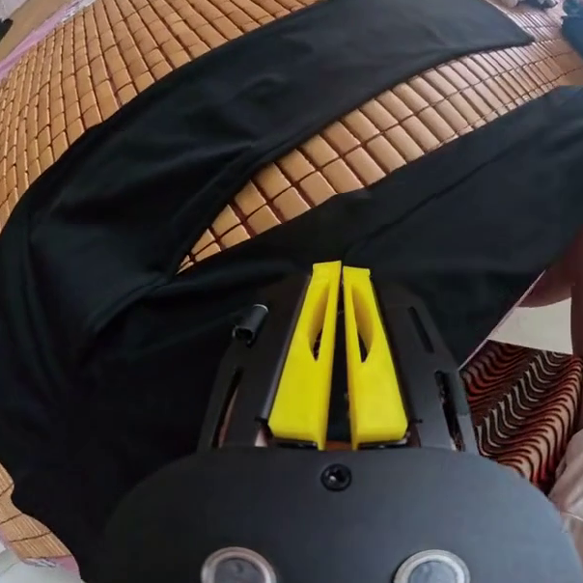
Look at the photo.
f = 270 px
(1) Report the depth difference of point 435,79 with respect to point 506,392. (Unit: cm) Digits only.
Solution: -4.9
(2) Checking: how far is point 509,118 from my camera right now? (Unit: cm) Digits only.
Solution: 21.6
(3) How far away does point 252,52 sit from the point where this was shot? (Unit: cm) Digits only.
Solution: 23.7
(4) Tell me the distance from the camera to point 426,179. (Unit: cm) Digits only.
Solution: 21.6
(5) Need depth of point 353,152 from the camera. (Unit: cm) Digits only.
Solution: 22.4
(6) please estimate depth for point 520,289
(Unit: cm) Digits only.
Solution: 20.9
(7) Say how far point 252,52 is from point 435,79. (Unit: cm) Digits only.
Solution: 22.2
